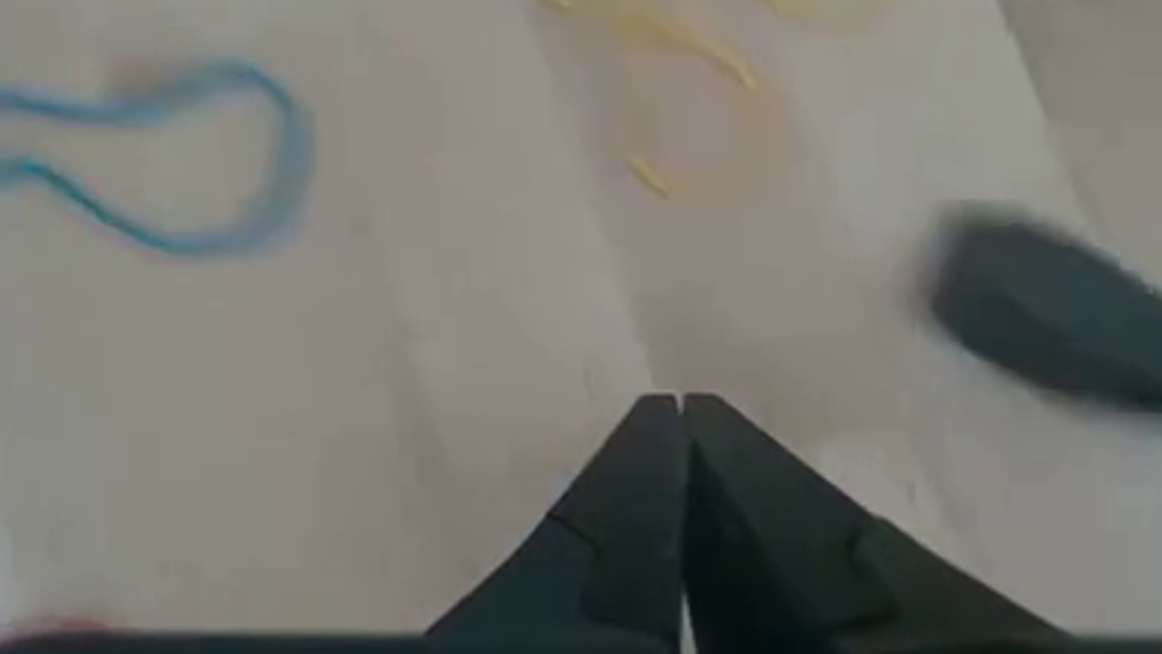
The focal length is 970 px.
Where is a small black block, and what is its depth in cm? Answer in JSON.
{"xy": [1041, 304], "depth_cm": 17.4}
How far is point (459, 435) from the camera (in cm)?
19.7
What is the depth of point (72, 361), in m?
0.204
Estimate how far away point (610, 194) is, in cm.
20.1
